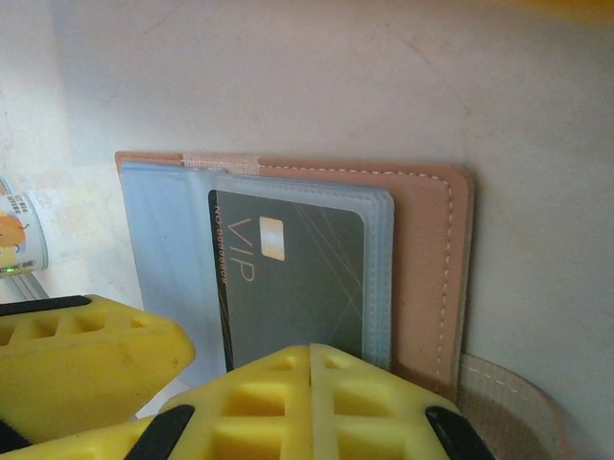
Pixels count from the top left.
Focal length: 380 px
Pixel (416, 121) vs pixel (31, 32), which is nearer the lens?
pixel (416, 121)
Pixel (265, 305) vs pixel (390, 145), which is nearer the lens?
pixel (390, 145)
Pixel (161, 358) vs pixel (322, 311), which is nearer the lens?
pixel (322, 311)
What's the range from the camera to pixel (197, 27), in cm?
11.9
